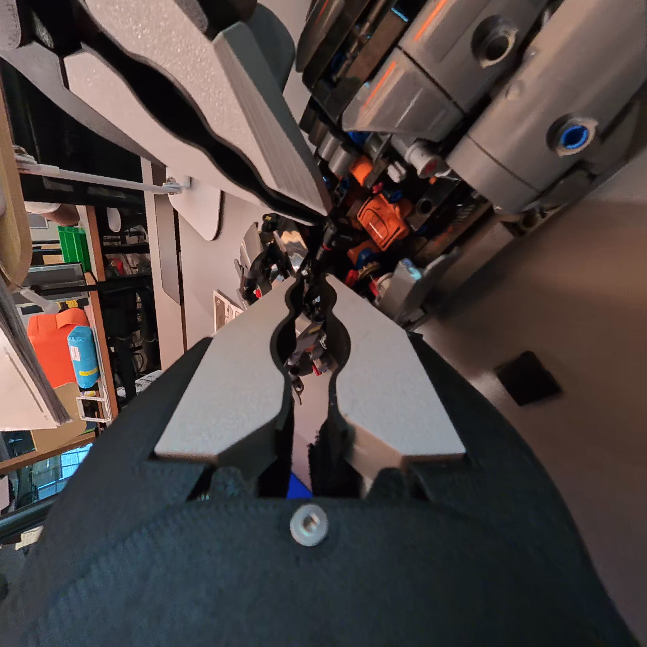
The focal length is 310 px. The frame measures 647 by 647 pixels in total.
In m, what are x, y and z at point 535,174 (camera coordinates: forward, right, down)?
(0.076, 0.051, -0.037)

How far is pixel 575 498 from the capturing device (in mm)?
123

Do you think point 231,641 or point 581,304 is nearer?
point 231,641

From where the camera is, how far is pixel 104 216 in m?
1.367

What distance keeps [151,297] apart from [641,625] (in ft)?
7.202

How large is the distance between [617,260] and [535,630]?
4.17 inches

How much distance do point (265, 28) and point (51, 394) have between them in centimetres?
28.8

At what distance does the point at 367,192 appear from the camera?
0.413 feet

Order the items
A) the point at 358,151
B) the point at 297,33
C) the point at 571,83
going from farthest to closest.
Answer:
the point at 297,33
the point at 358,151
the point at 571,83

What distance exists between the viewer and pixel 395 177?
100mm

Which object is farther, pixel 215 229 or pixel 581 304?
pixel 215 229

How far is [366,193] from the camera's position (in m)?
0.126

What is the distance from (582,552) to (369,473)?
3.7cm

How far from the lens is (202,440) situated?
0.217 ft

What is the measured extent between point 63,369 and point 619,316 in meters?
2.331

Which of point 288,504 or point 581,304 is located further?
point 581,304

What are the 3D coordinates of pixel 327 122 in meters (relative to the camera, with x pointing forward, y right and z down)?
(0.102, 0.001, -0.068)

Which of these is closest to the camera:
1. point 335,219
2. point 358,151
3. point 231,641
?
point 231,641

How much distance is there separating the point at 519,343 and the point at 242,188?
0.406ft

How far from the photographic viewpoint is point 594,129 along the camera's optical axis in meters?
0.067

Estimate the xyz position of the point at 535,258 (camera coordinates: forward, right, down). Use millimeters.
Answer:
(117, 78, -25)

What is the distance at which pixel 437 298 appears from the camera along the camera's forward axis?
0.418 feet

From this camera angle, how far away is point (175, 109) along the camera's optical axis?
0.347 ft
